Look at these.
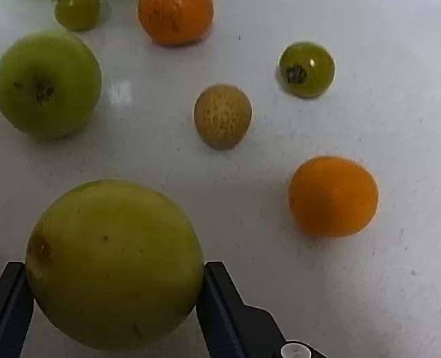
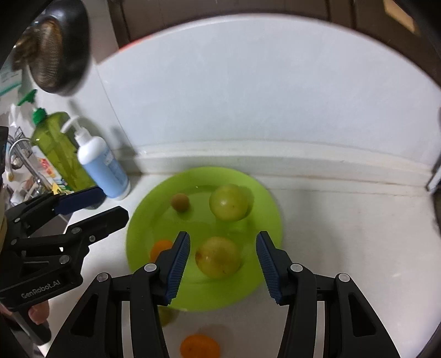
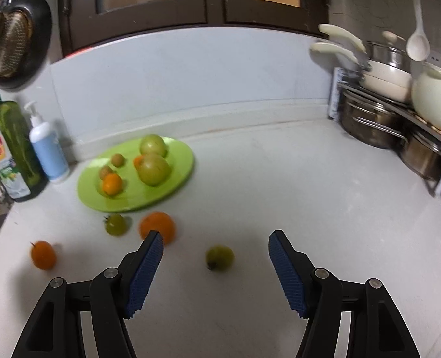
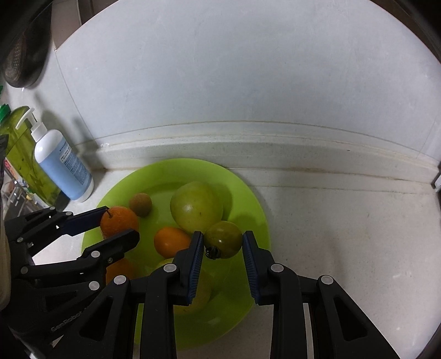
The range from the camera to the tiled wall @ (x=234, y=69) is 13.7 centimeters.
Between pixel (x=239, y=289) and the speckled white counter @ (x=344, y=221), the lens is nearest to pixel (x=239, y=289).
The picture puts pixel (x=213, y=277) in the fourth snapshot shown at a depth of 13.8 centimeters.
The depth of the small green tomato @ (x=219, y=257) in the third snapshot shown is 18.6 centimeters.
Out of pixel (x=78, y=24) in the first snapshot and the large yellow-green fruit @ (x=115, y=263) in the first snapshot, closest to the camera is the large yellow-green fruit @ (x=115, y=263) in the first snapshot.
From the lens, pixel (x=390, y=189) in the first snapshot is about 18.5 centimeters away.
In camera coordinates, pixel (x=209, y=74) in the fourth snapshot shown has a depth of 14.5 centimeters.
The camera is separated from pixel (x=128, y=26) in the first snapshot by 24.5 centimeters.
